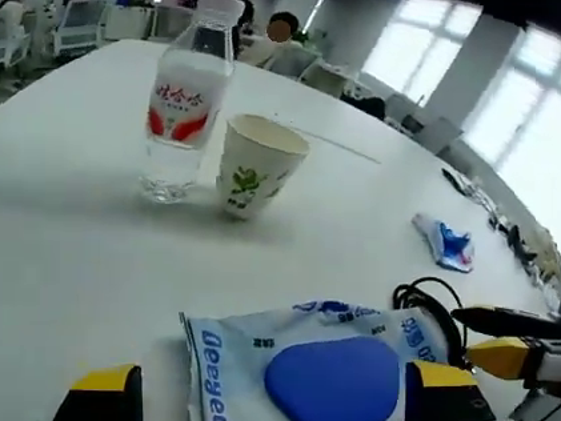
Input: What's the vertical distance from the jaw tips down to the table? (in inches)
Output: 1.9in
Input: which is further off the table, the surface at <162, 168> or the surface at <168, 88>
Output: the surface at <168, 88>
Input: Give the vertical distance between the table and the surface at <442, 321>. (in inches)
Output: 0.0in
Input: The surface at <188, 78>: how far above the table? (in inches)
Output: 4.5in
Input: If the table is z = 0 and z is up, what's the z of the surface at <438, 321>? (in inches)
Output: 0.0in
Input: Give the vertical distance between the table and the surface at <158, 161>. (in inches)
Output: 1.7in
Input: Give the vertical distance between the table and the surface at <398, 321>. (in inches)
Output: 0.6in
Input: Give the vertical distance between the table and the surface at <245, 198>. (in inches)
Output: 1.1in
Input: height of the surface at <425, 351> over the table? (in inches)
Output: 0.8in
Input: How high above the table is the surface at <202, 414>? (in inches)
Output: 0.7in
